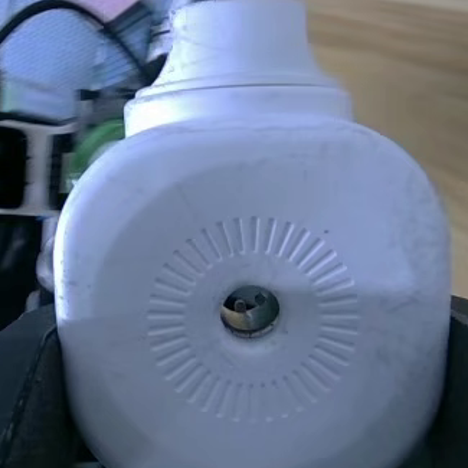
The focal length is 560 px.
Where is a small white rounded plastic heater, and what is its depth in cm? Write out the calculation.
Pixel: (251, 251)
Endpoints: (55, 249), (448, 249)
Span in pixels = 448 - 55 = 393 px
Physical span ≈ 5.5 cm
Depth = focal length × physical span / span in pixels = 560 × 5.5 / 393 = 7.8 cm
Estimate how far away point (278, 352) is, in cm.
8.0
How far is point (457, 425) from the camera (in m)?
0.079
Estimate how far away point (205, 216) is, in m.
0.076
